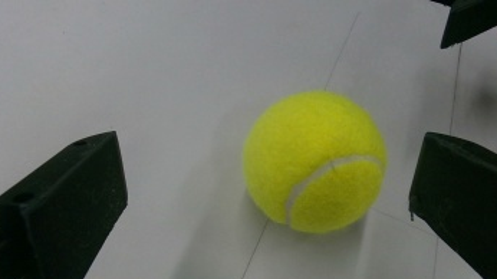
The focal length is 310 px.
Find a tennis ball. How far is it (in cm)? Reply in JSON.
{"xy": [315, 147], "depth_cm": 12.0}
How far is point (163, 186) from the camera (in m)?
0.172
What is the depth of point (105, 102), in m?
0.197
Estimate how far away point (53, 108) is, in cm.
19.0
